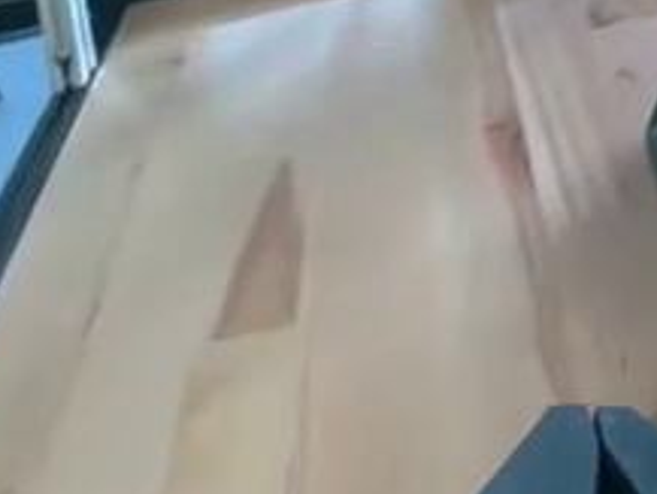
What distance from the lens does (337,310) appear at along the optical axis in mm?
360

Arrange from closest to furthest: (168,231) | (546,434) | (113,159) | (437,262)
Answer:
(546,434), (437,262), (168,231), (113,159)

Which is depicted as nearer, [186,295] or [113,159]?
[186,295]

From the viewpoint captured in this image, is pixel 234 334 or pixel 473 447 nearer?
pixel 473 447

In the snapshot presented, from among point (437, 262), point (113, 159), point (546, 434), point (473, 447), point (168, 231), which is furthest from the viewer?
point (113, 159)

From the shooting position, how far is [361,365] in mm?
332

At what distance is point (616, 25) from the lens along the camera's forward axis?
1.540ft

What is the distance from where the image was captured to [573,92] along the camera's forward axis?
431 mm

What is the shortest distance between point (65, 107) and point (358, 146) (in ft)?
0.663

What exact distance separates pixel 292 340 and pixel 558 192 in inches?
4.62

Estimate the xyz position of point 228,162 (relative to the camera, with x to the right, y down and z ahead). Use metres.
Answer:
(-0.044, -0.039, 0.472)

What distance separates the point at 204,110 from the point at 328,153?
0.098 m

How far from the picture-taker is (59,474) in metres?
0.337

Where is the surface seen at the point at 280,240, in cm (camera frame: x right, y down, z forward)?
(-1.8, -0.2, 40.8)

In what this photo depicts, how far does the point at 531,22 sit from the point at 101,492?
31.2cm

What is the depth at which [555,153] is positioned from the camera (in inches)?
15.67

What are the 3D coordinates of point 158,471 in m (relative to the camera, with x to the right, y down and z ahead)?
(-0.052, 0.071, 0.324)

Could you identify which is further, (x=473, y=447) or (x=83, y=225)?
(x=83, y=225)

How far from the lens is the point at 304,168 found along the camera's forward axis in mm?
449

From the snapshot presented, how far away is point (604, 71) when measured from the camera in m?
0.438

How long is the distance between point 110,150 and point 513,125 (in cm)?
20.9

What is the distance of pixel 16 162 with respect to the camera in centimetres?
53.7

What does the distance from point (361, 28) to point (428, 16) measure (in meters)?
0.038
